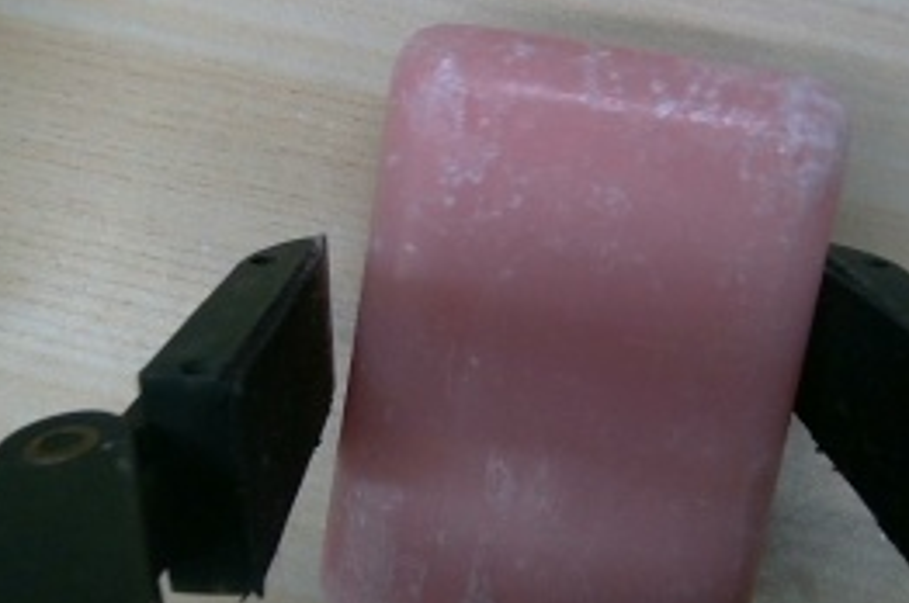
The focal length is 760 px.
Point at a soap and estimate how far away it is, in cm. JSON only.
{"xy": [608, 195], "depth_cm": 7.4}
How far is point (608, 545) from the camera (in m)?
0.078
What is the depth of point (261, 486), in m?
0.070
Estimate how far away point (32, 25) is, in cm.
11.9
